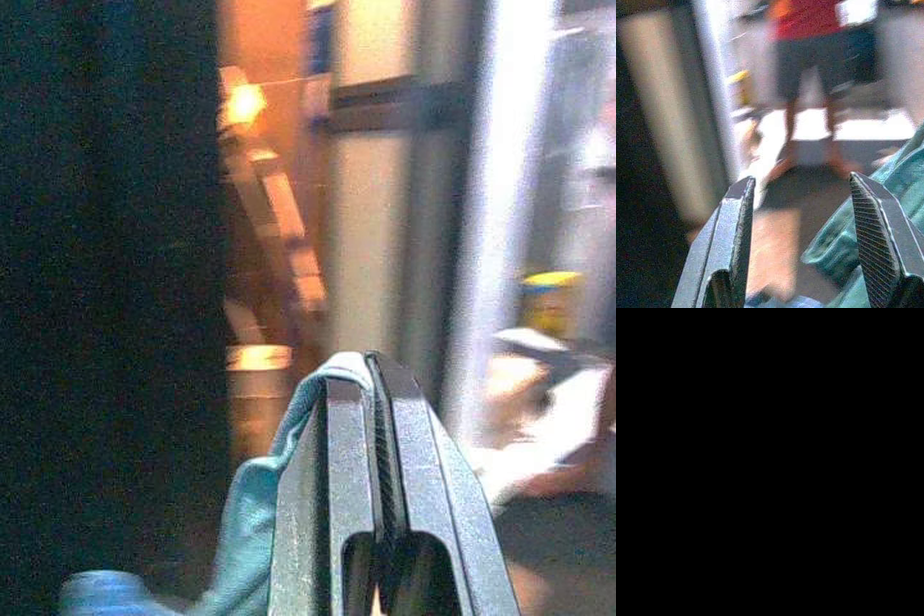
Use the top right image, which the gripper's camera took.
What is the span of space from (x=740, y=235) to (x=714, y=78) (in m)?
1.055

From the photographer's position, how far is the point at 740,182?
0.343ft

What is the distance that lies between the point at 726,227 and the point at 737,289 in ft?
0.053

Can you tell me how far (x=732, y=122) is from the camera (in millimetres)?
1230

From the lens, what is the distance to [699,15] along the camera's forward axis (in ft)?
3.162

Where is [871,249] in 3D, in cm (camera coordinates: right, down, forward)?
(3.0, 2.9, 8.8)

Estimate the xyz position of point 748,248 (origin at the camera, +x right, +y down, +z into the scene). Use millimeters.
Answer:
(-7, 29, 90)

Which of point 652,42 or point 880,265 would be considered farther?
point 652,42

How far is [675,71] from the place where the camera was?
0.948 meters

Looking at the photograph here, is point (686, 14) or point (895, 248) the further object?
point (686, 14)

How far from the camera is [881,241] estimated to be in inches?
3.10

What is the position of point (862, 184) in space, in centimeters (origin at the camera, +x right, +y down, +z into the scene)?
(3.2, 1.1, 10.1)

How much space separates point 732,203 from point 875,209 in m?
0.042

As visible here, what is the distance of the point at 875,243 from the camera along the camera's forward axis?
8.4 cm

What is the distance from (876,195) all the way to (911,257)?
0.076ft

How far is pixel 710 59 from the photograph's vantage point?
1037 mm

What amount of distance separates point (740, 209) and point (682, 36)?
955 millimetres

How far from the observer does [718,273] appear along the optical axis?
70 millimetres

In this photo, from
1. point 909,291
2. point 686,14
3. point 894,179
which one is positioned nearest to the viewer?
point 909,291

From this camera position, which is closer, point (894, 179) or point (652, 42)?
point (894, 179)

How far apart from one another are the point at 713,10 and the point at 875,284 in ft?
3.617

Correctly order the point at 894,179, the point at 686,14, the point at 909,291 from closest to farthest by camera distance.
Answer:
the point at 909,291
the point at 894,179
the point at 686,14

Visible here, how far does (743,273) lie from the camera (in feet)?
0.267
